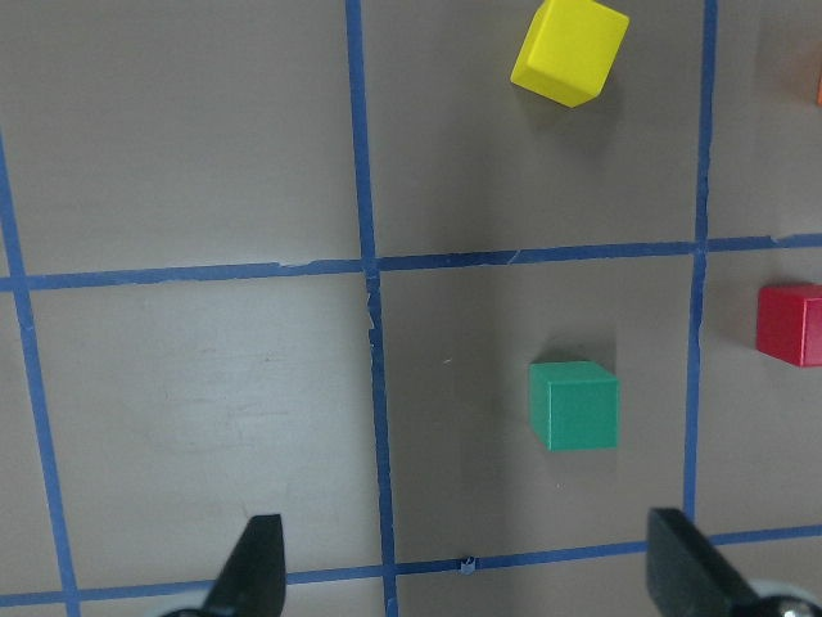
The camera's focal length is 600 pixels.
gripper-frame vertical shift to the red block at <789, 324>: 0.7 inches up
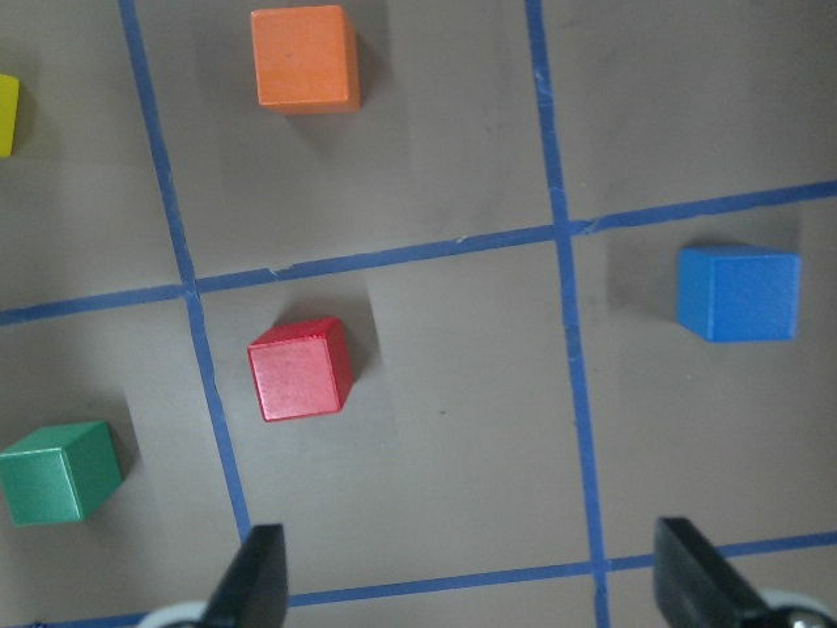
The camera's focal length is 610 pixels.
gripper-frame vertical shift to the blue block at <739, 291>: 2.0 inches up
